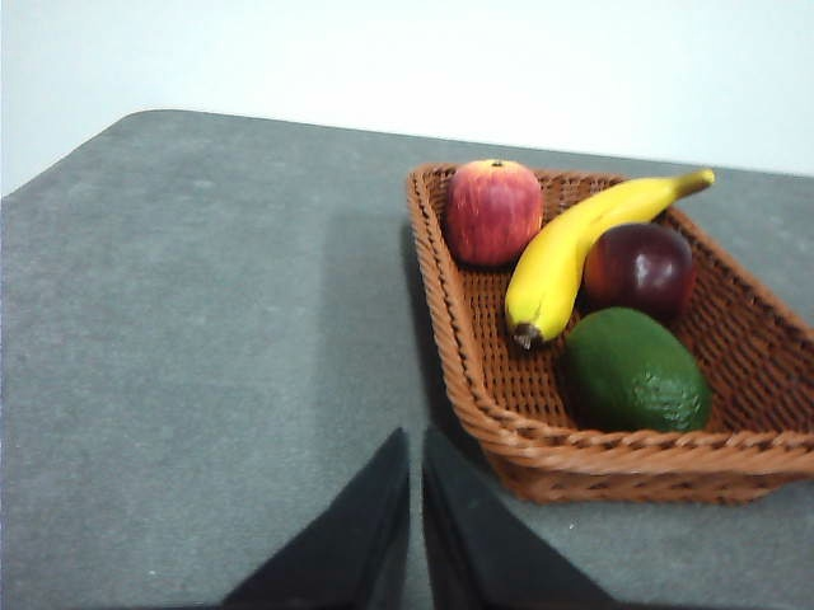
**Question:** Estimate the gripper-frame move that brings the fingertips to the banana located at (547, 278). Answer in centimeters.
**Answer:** 7.6 cm to the right / 3.3 cm down / 21.8 cm forward

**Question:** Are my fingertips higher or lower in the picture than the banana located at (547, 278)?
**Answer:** lower

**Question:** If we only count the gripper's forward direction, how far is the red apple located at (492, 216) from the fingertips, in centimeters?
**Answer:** about 27.2 cm

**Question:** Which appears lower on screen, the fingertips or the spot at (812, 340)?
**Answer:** the fingertips

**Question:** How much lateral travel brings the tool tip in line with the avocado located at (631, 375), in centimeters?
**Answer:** 9.5 cm to the right

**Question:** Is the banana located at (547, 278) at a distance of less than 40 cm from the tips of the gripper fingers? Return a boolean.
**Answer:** true

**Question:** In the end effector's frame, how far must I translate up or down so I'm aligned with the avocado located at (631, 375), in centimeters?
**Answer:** 4.9 cm down

